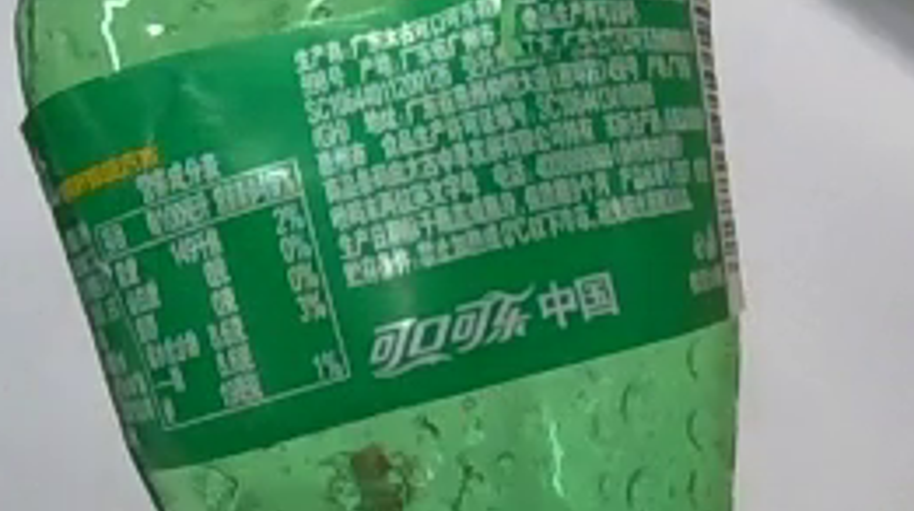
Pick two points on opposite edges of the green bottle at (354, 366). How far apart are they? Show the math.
Real span ≈ 5.3 cm
Opposite edges: (117, 400), (731, 312)
Span in pixels = √((731 − 117)² + (400 − 312)²) = 620 px
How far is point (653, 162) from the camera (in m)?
0.114
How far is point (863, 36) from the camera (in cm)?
71.4
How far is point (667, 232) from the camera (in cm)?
11.5
